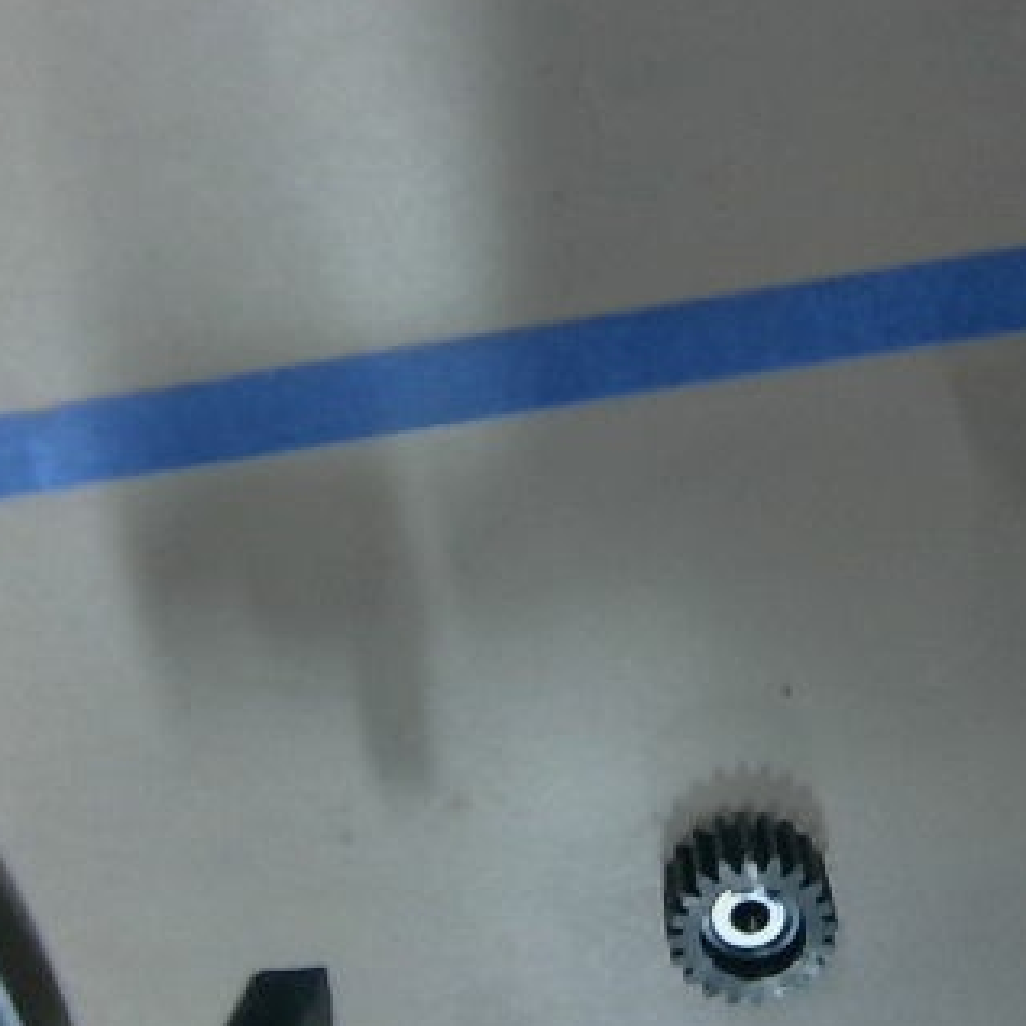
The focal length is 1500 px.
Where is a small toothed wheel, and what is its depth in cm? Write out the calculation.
Location: (746, 888)
Edge pixels: (731, 818), (767, 999)
Size in pixels = √((767 − 731)² + (999 − 818)²) = 185 px
True size ≈ 2.3 cm
Distance = focal length × true size ÷ size in pixels = 1500 × 2.3 ÷ 185 = 18.6 cm
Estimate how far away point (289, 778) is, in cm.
19.0
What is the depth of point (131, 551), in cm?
18.0
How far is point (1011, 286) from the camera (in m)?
0.17
